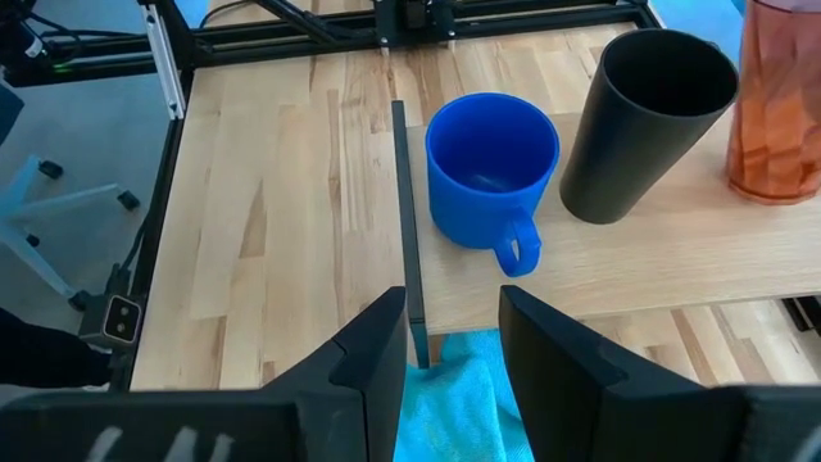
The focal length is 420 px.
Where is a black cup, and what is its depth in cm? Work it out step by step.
Position in the image: (665, 81)
Opposite edges: (593, 81), (675, 160)
Size in the image = sqrt((675 - 593)**2 + (160 - 81)**2) = 114 px
Physical size ~ 7.2 cm
Depth = focal length * physical size / size in the image = 420 * 7.2 / 114 = 26.5 cm
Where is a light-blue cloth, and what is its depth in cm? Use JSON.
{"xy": [459, 421], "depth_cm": 37.5}
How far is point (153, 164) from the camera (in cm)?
162.6
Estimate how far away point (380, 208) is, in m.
0.533
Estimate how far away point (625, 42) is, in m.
0.259
